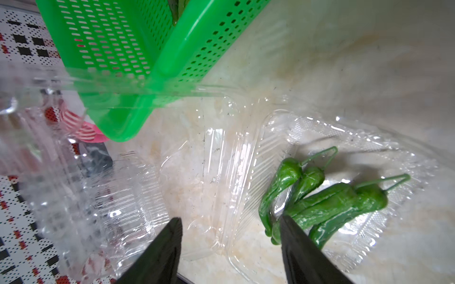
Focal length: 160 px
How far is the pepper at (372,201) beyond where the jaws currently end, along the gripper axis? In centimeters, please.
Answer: 2.6
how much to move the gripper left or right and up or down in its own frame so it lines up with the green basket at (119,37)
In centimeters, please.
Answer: 15.9 to the left / 11.0 up
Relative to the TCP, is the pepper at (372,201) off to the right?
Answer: yes
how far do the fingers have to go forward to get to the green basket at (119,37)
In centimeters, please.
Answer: 20.3
